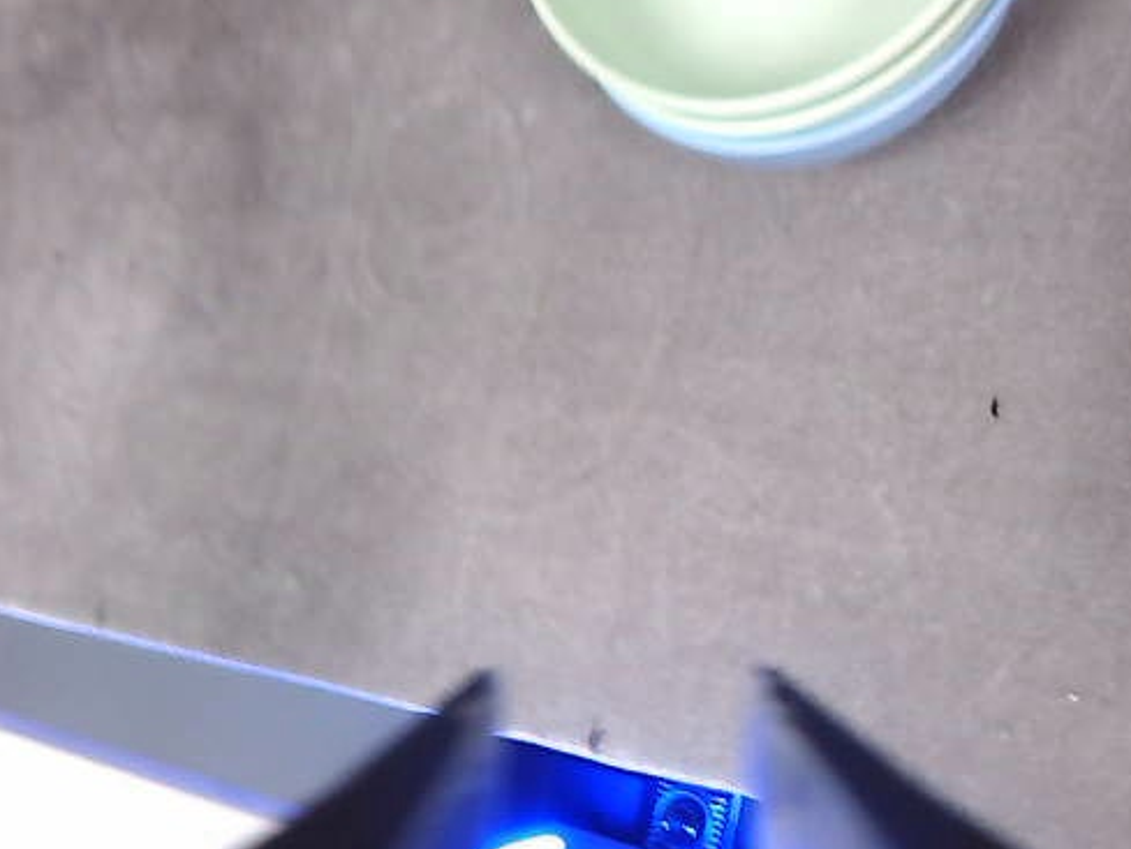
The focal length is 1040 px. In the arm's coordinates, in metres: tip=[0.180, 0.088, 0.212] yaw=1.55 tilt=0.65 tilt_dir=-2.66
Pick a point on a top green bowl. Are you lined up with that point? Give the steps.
Top green bowl: at (706, 28)
Where the gripper would land if lowered vertically: (865, 717)
Gap right in the picture: about -0.042 m
Gap up in the picture: about 0.222 m
Picture right, in the arm's axes = (cos(yaw), sin(yaw)) = (cos(1.55), sin(1.55)) = (0.021, 1.000)
Picture up, in the arm's axes = (-sin(yaw), cos(yaw)) = (-1.000, 0.021)
Move = gap right * picture right + gap up * picture up = -0.042 * (0.021, 1.000) + 0.222 * (-1.000, 0.021) = (-0.223, -0.037) m
Target = tip + move = (0.180, 0.088) + (-0.223, -0.037) = (-0.043, 0.051) m
Length of the move = sqrt((-0.223)^2 + (-0.037)^2) = 0.226 m
Lined up (within 0.02 m)? 0.226 >= 0.02, so no
